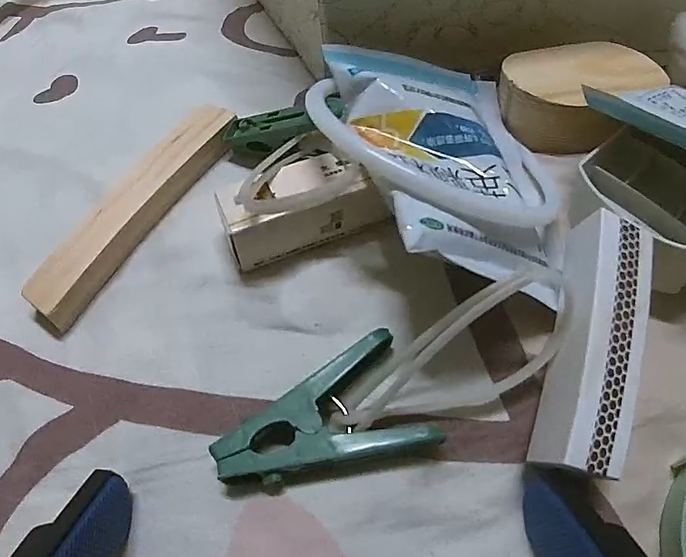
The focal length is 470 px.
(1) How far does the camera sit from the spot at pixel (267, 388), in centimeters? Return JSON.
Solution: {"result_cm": 11.3}
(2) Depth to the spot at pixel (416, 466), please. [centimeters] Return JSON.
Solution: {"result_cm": 10.0}
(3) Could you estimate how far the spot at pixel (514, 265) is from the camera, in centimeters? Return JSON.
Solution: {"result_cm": 10.8}
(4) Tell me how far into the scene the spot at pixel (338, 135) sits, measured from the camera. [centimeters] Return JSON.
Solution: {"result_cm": 11.0}
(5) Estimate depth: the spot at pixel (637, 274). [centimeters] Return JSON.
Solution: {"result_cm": 10.0}
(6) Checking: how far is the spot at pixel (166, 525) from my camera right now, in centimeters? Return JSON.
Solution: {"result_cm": 9.2}
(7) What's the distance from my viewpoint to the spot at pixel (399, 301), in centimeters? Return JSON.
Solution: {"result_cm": 12.5}
